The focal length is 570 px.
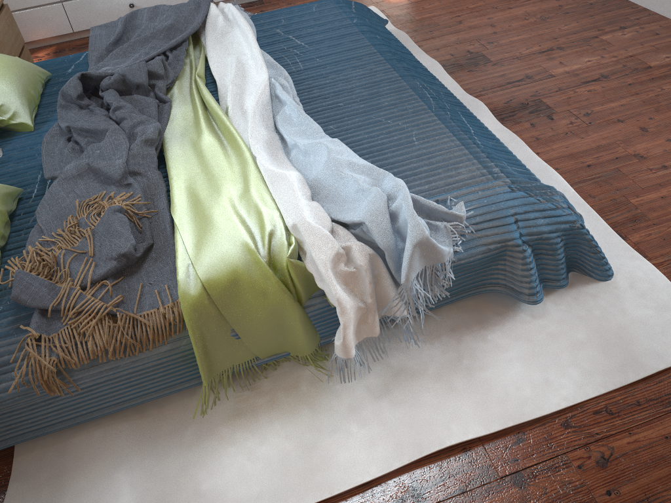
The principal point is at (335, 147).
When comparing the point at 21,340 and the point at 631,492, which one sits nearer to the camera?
the point at 631,492

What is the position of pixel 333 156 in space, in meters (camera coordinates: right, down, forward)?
(-0.01, 0.03, 1.62)

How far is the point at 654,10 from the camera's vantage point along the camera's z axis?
307 cm

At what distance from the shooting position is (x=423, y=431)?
133 cm

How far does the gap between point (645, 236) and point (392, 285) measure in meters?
0.90

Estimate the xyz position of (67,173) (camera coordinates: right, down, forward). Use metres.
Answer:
(-0.77, 0.07, 1.65)

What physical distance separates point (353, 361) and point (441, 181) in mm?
558

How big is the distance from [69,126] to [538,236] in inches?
57.7

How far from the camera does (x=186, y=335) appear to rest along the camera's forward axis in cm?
139

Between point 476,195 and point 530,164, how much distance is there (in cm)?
63

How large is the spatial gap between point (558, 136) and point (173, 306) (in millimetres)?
1595

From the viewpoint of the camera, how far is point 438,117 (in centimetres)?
191

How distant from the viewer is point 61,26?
3.64 meters

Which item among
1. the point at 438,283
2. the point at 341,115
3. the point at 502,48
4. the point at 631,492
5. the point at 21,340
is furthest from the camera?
the point at 502,48

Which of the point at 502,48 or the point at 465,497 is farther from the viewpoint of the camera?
the point at 502,48

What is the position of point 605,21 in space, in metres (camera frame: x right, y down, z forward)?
(1.44, -0.67, 3.04)

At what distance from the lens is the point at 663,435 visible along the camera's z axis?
4.21ft

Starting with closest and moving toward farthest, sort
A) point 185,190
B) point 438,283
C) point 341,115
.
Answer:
point 438,283, point 185,190, point 341,115

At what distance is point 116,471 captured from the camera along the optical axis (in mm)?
1338

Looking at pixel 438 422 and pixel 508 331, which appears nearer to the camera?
pixel 438 422

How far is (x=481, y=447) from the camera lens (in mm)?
1307

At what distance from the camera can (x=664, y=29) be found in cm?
289

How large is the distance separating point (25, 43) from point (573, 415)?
3674 millimetres
